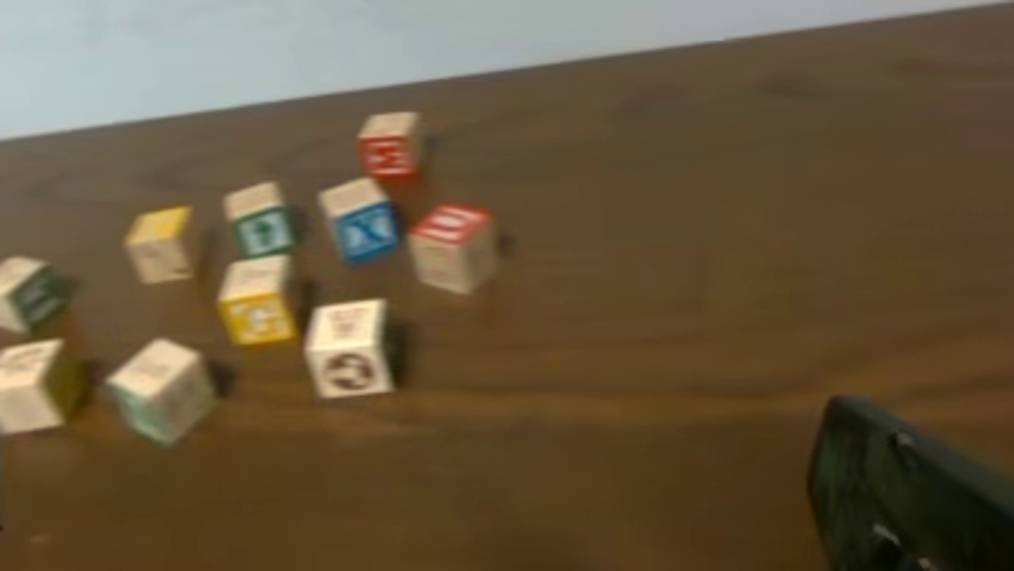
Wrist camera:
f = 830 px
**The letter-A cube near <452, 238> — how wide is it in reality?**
About 41 mm

